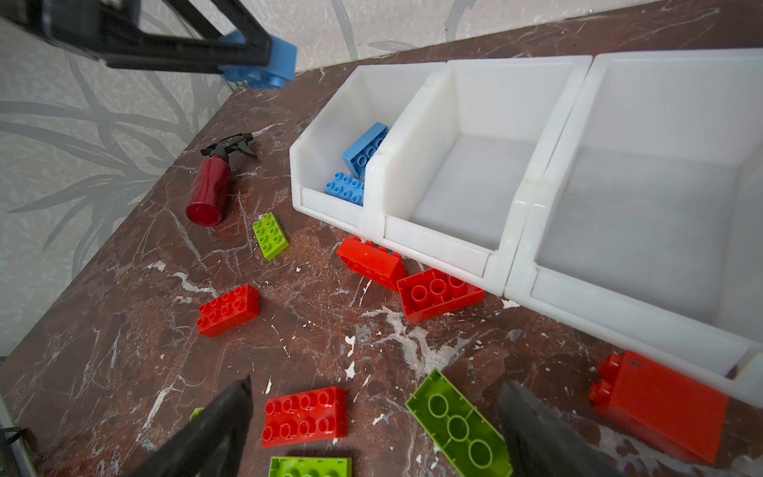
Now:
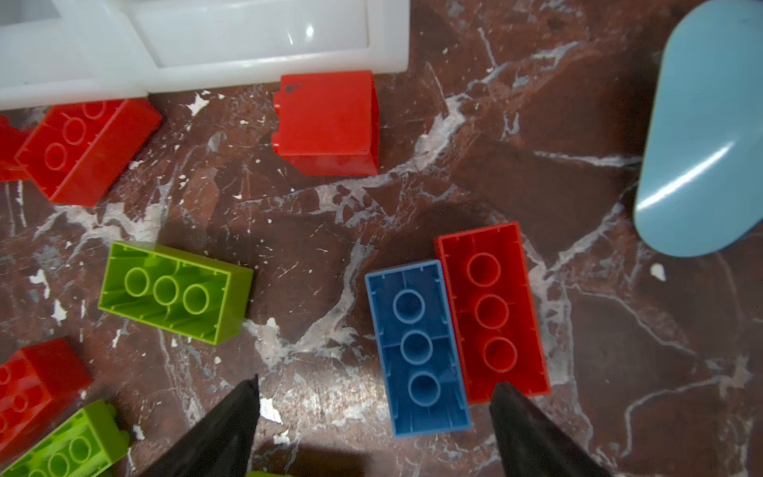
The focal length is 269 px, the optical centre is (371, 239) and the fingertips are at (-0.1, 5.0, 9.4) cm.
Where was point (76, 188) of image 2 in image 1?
[419, 316]
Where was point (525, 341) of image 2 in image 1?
out of view
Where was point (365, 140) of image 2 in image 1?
[710, 449]
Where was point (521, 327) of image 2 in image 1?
out of view
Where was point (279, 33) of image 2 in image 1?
[641, 328]
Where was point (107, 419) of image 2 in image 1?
out of view
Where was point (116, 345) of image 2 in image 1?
[375, 424]
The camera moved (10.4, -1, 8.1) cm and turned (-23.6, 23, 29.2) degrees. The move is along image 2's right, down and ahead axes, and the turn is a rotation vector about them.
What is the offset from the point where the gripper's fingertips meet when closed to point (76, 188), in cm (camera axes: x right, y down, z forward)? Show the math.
Same point in image 1: (419, 316)
Lens distortion: small
With the camera's turn undone = (419, 316) rotated by (23.6, -23, -29.2) degrees = (316, 201)
Shift in x = 316 - 76 = 240 px
Pixels from centre = 316 - 371 = -55 px
Depth = (focal length × move right - pixels from centre × move ahead) / shift = (269 × 10.4 - (-55) × 8.1) / 240 = (2797.6 - (-445.5)) / 240 = 3243.1 / 240 = 13.5 cm
Right of the camera ≈ -14.8 cm
Down from the camera ≈ -2.4 cm
Offset = (right, down, depth) - fingertips = (-14.8, -2.4, 13.5) - (-0.1, 5.0, 9.4) = (-14.7, -7.4, 4.1) cm
Would closing now pinch that exact spot? no
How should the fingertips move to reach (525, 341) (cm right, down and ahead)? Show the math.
Same point in image 1: out of view, so can't triangulate
Estimated depth ≈ 10.7 cm
Right of the camera ≈ 6.1 cm
Down from the camera ≈ 3.8 cm
Offset = (right, down, depth) - fingertips = (6.1, 3.8, 10.7) - (-0.1, 5.0, 9.4) = (6.2, -1.2, 1.3) cm
Would closing now pinch that exact spot? no
